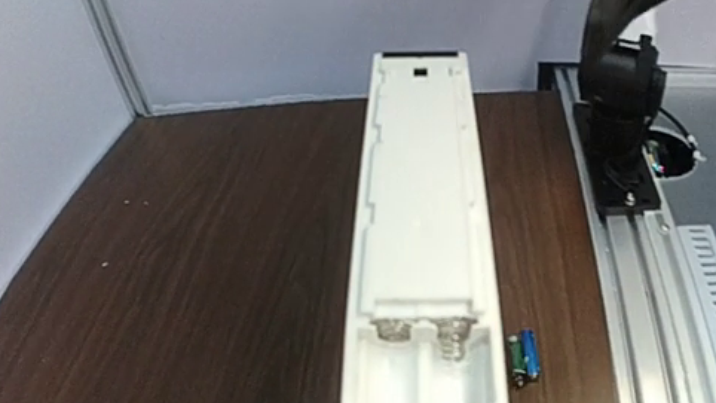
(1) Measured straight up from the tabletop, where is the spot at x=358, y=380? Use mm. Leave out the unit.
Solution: 275
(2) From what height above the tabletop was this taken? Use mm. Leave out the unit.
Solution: 355
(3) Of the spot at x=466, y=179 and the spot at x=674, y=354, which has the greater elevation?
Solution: spot at x=466, y=179
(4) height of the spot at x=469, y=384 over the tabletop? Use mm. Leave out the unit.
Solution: 271
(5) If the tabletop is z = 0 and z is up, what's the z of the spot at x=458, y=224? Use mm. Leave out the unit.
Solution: 280
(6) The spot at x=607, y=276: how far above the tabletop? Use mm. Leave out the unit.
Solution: 0
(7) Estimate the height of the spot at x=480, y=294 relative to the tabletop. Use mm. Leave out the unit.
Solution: 278
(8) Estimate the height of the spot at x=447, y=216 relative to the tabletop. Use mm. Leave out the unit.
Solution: 280
